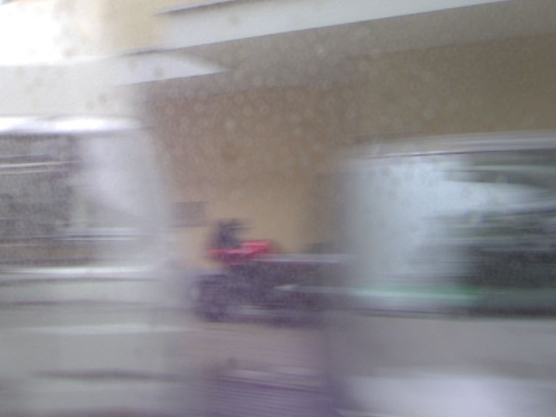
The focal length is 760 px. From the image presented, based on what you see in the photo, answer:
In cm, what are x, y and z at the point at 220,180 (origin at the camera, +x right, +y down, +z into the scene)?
(-82, -38, 1067)

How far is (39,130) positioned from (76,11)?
65 centimetres

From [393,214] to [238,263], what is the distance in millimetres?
6567

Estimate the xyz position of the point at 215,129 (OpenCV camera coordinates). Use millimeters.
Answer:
(-893, -1071, 10697)

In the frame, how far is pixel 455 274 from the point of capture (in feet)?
11.7

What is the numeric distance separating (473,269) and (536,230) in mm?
1204

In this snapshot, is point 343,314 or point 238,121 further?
point 238,121

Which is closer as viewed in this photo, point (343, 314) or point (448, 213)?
point (343, 314)

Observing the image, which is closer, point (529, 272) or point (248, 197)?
point (529, 272)

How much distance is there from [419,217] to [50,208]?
4.97 ft

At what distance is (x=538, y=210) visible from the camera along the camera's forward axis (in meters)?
5.26

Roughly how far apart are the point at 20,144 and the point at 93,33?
981 mm

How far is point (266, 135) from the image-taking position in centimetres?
1038

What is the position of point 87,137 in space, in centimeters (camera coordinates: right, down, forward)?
(-77, -28, 299)

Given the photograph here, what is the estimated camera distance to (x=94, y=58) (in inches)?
126

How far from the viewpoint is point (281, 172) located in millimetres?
10284

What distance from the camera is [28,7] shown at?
130 inches

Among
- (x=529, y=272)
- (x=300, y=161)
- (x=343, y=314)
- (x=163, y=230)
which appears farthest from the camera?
(x=300, y=161)

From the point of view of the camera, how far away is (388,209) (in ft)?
8.99

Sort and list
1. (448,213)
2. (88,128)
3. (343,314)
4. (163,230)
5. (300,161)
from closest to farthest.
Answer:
(343,314), (88,128), (448,213), (163,230), (300,161)

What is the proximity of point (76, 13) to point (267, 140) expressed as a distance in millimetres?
7057

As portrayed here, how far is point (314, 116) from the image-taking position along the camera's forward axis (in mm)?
10080

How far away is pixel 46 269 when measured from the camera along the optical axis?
276 cm
